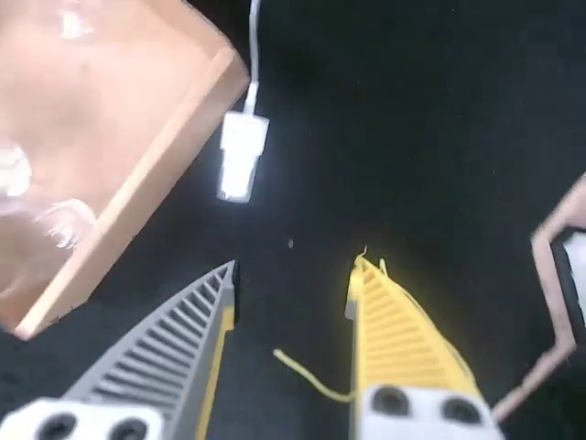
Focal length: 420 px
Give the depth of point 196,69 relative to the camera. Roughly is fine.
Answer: Around 9 inches
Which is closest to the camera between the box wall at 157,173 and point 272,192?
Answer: The box wall at 157,173
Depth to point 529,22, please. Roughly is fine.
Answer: Around 9 inches
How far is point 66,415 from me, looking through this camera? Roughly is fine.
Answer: Around 3 inches
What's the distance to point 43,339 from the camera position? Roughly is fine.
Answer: Around 10 inches
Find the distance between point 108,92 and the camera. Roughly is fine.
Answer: Around 9 inches
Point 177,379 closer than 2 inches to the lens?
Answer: No
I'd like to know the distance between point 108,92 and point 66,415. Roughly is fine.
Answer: Around 8 inches
